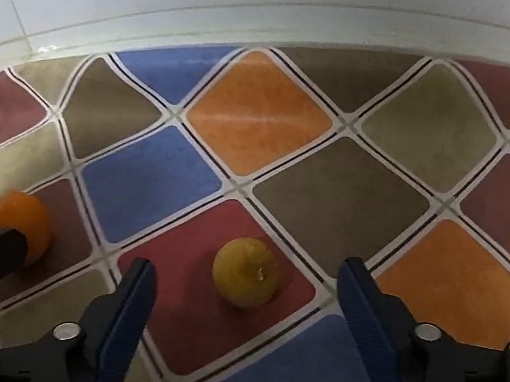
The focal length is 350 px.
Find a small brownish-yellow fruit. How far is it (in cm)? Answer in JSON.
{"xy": [246, 275], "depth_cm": 12.4}
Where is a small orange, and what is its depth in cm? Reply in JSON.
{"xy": [17, 209], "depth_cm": 14.1}
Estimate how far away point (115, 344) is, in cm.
7.5
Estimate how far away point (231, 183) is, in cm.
18.4
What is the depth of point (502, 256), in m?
0.13
